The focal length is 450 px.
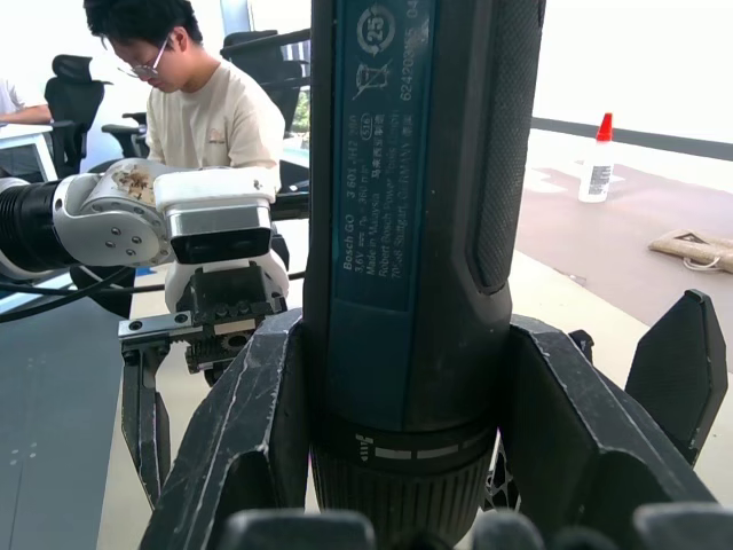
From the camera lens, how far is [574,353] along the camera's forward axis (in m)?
0.071

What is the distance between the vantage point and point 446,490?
0.080 metres

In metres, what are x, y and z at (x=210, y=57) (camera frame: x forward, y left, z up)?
(1.022, 0.372, 0.493)

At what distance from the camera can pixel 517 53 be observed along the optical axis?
0.062 m

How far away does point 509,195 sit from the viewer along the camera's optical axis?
0.067m

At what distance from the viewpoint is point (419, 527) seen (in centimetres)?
8.2

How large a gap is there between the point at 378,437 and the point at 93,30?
111.7cm

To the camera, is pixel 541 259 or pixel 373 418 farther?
pixel 541 259

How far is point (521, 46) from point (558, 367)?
46 mm

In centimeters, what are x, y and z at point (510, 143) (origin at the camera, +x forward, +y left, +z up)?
(6.4, -2.0, 1.8)

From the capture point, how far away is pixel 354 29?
0.198 feet

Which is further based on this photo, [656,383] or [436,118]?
[656,383]

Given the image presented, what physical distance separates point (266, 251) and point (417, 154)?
0.144 meters

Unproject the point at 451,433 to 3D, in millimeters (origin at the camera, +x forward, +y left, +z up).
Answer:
(75, -14, -27)

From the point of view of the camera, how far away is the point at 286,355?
71mm

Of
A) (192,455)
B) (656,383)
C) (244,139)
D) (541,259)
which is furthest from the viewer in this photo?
(244,139)

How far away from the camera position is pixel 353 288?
69 mm

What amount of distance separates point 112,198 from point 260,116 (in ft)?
2.761

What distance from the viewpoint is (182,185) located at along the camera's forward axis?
17.6 centimetres

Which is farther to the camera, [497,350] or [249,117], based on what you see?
[249,117]

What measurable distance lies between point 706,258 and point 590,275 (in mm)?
116

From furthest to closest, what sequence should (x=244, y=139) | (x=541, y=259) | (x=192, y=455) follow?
1. (x=244, y=139)
2. (x=541, y=259)
3. (x=192, y=455)
